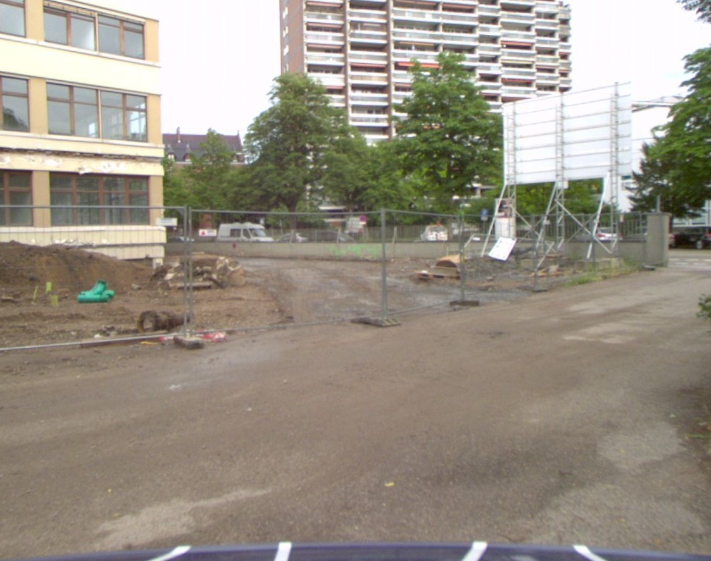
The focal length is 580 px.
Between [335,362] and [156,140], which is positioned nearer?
[335,362]

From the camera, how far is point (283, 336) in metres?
9.53

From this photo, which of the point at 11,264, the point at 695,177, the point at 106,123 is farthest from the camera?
the point at 695,177

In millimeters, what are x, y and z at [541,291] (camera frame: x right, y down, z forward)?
(4411, 257, 14885)

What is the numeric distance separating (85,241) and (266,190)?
50.1 ft

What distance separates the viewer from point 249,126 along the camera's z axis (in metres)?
40.7

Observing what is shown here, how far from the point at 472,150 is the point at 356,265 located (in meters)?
12.5

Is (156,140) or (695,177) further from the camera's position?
(695,177)

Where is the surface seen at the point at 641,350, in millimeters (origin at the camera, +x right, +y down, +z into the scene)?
(3528, 867, 7876)

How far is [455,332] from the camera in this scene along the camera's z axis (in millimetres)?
9305

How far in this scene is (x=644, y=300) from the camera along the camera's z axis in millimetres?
12932

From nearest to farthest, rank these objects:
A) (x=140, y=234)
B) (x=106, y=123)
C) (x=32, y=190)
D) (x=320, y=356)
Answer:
(x=320, y=356) < (x=32, y=190) < (x=140, y=234) < (x=106, y=123)

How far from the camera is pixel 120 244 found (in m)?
27.2

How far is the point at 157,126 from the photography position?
2839 cm

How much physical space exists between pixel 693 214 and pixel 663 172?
11418 millimetres

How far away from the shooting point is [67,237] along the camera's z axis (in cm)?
2527

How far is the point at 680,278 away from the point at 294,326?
1233 cm

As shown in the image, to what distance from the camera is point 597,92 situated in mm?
22964

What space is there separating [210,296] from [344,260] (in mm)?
13365

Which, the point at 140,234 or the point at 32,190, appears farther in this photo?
the point at 140,234

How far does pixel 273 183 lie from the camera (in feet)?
124

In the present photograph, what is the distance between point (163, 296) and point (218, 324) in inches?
188

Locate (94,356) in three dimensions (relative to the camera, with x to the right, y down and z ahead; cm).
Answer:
(-382, 109, 796)
